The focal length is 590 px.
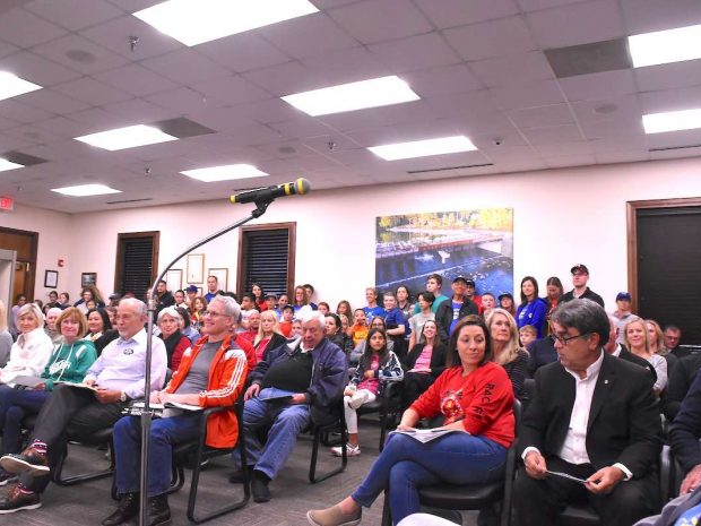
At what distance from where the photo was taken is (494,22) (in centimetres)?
416

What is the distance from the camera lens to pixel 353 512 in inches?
96.8

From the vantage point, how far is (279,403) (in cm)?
386

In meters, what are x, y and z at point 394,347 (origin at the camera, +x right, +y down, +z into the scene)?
(0.46, 0.90, 6.30)

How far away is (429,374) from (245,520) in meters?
2.65

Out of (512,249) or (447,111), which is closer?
(447,111)

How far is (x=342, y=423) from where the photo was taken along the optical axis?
13.0ft

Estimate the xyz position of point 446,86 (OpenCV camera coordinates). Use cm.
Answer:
(86, -159, 532)

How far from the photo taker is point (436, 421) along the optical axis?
2.80 m

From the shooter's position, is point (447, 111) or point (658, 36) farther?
point (447, 111)

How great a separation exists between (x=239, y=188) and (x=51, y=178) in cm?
293

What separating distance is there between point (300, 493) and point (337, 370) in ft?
2.61

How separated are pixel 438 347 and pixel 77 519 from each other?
11.2 feet

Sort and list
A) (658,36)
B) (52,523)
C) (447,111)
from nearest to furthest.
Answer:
(52,523), (658,36), (447,111)

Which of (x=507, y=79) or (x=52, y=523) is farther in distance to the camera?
(x=507, y=79)

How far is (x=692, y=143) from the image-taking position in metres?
6.68

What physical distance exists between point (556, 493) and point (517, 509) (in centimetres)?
16

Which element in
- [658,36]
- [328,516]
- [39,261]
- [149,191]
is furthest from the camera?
[39,261]

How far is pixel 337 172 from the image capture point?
8474 millimetres

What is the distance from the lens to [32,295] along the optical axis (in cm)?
1172

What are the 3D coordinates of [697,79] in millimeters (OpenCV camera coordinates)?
(2918, -1543, 5032)

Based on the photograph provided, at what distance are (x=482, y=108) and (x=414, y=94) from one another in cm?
74

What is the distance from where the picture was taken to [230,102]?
583 cm
